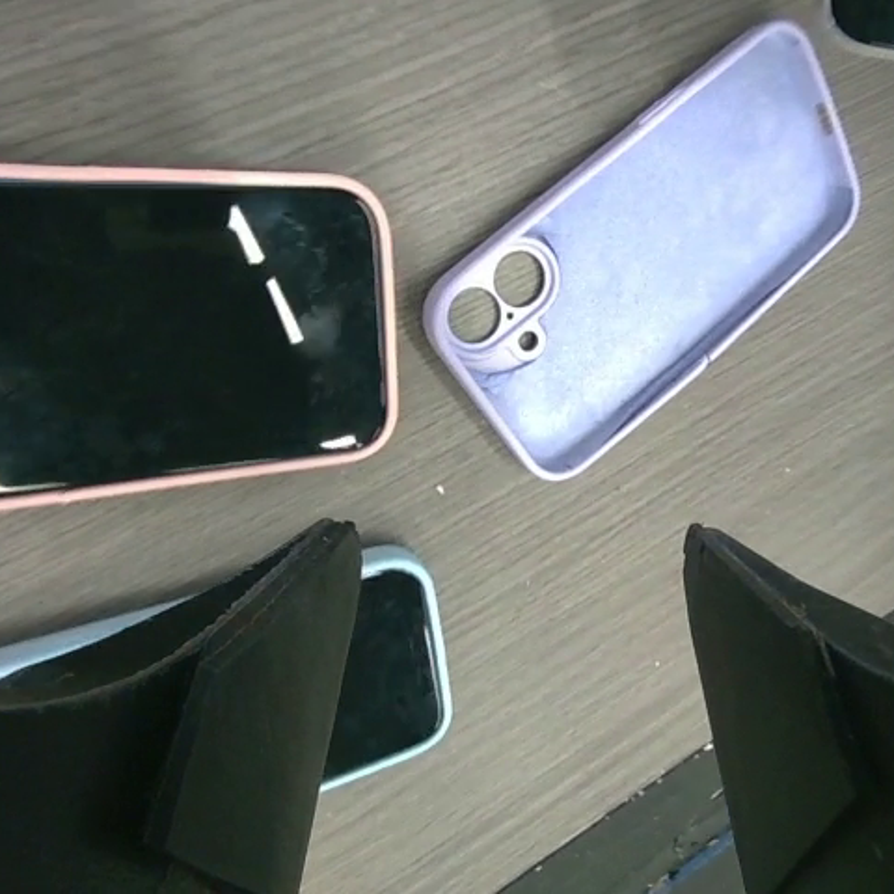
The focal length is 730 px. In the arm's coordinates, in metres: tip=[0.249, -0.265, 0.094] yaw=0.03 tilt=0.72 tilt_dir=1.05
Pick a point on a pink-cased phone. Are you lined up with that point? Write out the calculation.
Pink-cased phone: at (60, 494)
Spot straight below the gripper: (409, 443)
Error right in the image ≈ -0.089 m
Error up in the image ≈ 0.001 m
Image right, in the arm's axes = (cos(yaw), sin(yaw)) = (cos(0.03), sin(0.03)) = (1.000, 0.030)
Image up, in the arm's axes = (-sin(yaw), cos(yaw)) = (-0.030, 1.000)
Move = error right × image right + error up × image up = -0.089 × (1.000, 0.030) + 0.001 × (-0.030, 1.000) = (-0.089, -0.002) m
New position = tip + move = (0.249, -0.265) + (-0.089, -0.002) = (0.160, -0.267) m
Distance to move = √((-0.089)² + (-0.002)²) = 0.089 m
Lined up (within 0.02 m)? 0.089 ≥ 0.02, so no
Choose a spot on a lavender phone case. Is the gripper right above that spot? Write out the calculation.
Lavender phone case: at (680, 231)
Spot straight below the gripper: (409, 443)
Error right in the image ≈ 0.092 m
Error up in the image ≈ 0.061 m
Image right, in the arm's axes = (cos(yaw), sin(yaw)) = (cos(0.03), sin(0.03)) = (1.000, 0.030)
Image up, in the arm's axes = (-sin(yaw), cos(yaw)) = (-0.030, 1.000)
Move = error right × image right + error up × image up = 0.092 × (1.000, 0.030) + 0.061 × (-0.030, 1.000) = (0.090, 0.064) m
New position = tip + move = (0.249, -0.265) + (0.090, 0.064) = (0.339, -0.201) m
Distance to move = √(0.090² + 0.064²) = 0.110 m
Lined up (within 0.02 m)? 0.110 ≥ 0.02, so no
